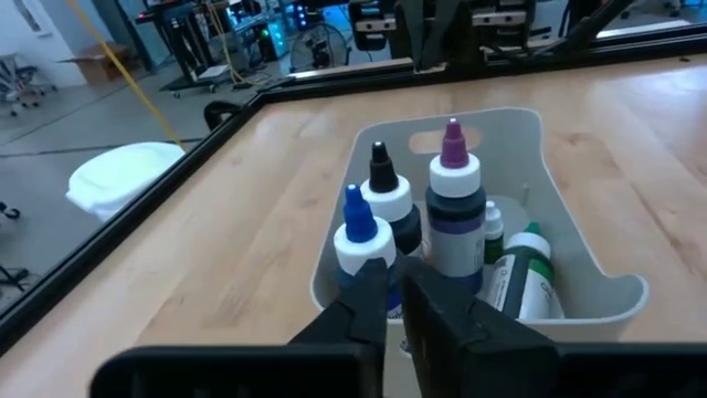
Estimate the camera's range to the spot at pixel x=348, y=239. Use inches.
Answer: ~6.3 inches
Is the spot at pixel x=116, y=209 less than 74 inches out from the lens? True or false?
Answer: true
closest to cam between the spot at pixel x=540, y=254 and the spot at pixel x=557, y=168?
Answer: the spot at pixel x=540, y=254
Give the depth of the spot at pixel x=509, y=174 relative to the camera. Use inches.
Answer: ~11.6 inches
